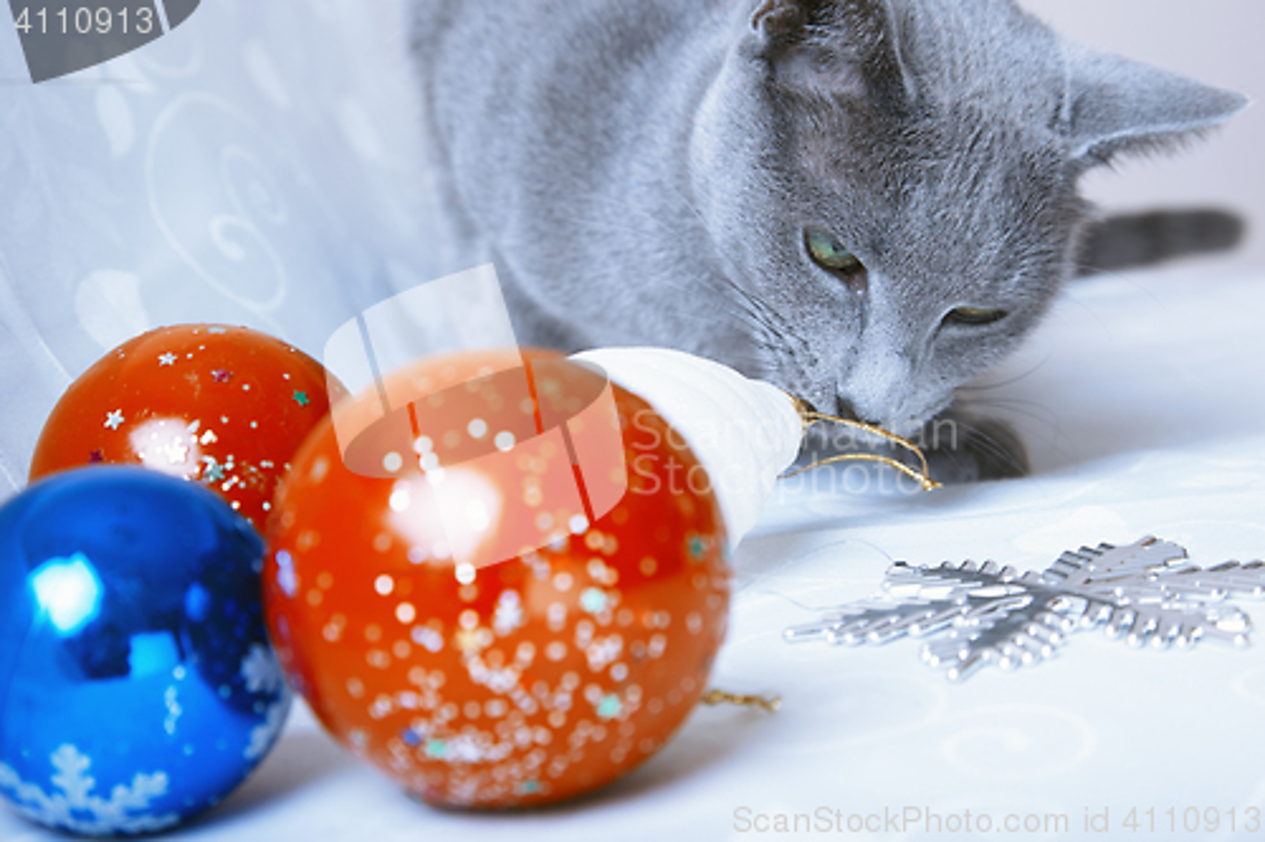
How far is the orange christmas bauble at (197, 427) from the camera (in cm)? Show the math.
Edges: (68, 388), (303, 440)
Actual span ~ 4.7 cm
Span in pixels = sqrt((303 - 68)**2 + (440 - 388)**2) = 241 px
Focal length ~ 1830 px
Depth = focal length * actual span / span in pixels = 1830 * 4.7 / 241 = 35.7 cm
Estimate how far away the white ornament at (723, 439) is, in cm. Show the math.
Edges: (577, 354), (736, 546)
Actual span ~ 5.1 cm
Span in pixels = sqrt((736 - 577)**2 + (546 - 354)**2) = 249 px
Depth = focal length * actual span / span in pixels = 1830 * 5.1 / 249 = 37.5 cm
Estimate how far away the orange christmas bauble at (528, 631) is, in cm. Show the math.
Edges: (262, 590), (730, 593)
Actual span ~ 7.3 cm
Span in pixels = sqrt((730 - 262)**2 + (593 - 590)**2) = 468 px
Depth = focal length * actual span / span in pixels = 1830 * 7.3 / 468 = 28.5 cm
